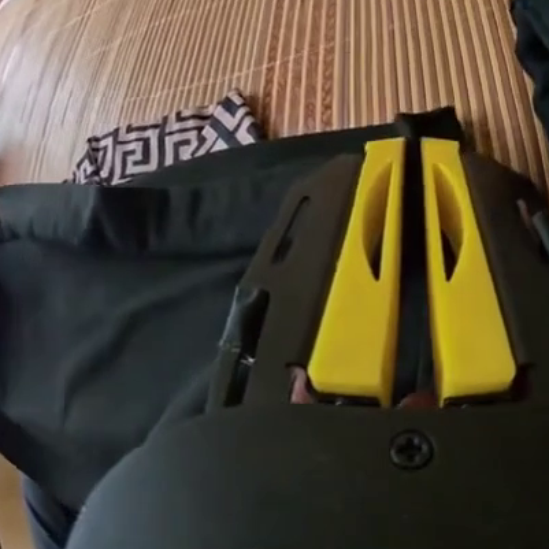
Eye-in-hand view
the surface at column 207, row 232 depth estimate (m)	0.295
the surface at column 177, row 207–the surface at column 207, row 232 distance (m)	0.034
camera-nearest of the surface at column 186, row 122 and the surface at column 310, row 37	surface at column 310, row 37
